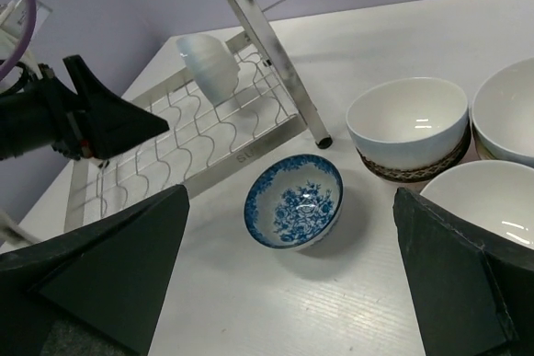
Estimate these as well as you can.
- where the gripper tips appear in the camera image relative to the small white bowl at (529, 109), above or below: below
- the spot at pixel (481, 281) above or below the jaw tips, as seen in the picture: below
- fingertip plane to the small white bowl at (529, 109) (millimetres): 164
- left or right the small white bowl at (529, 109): right
